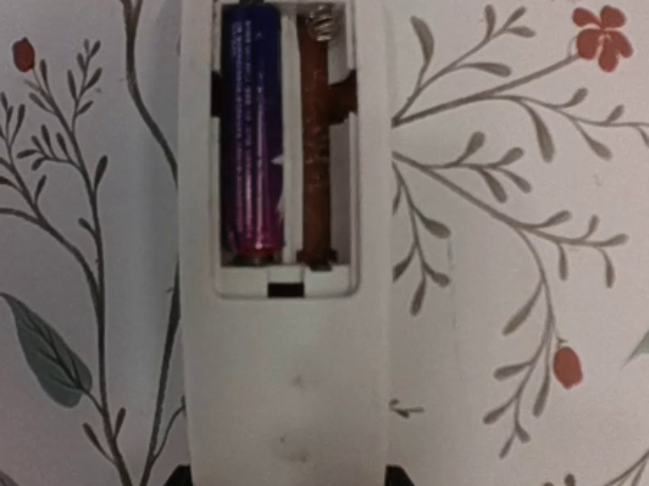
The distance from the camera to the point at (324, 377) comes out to 7.9 cm.
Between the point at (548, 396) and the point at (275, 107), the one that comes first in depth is the point at (275, 107).
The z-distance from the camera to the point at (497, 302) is 10.0 cm.
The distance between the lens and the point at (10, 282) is 9.9 cm.
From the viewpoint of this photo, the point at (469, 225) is 9.9 cm away.
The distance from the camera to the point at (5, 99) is 9.7 cm.
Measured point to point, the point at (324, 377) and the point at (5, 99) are 9.7 cm apart.
